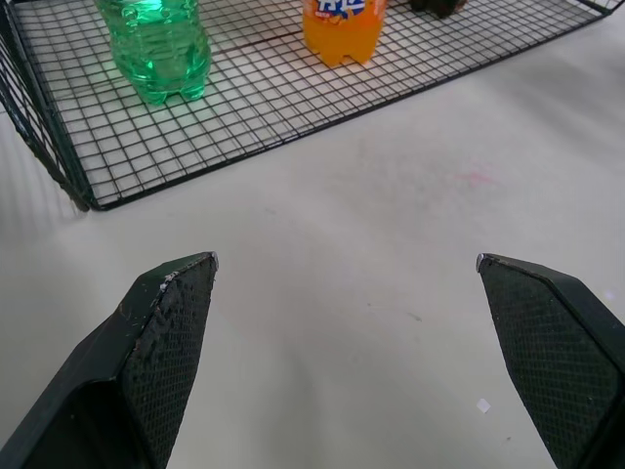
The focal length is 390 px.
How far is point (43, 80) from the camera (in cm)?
27.2
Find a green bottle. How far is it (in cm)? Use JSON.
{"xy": [159, 41], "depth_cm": 22.6}
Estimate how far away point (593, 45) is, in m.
0.335
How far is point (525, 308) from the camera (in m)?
0.080
